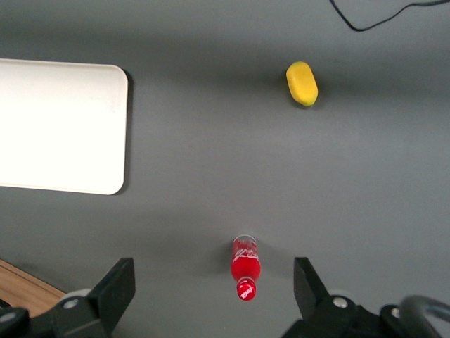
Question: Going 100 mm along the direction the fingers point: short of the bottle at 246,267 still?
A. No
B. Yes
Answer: B. Yes

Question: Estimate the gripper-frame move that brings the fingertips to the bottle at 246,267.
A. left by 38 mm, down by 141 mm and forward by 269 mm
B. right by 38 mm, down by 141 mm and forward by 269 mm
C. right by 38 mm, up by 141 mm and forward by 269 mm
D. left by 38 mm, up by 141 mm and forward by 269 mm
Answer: B. right by 38 mm, down by 141 mm and forward by 269 mm

